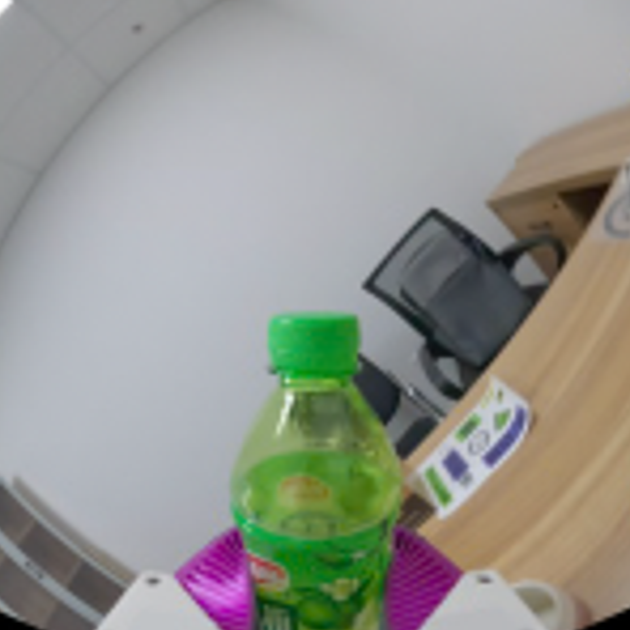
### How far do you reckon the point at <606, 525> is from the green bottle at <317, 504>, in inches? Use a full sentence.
distance from the point at <606, 525> to the green bottle at <317, 504> is roughly 12.3 inches

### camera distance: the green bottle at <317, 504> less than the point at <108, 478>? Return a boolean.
true

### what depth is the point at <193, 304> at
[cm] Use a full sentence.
Looking through the camera, the point at <193, 304> is about 163.0 centimetres away.

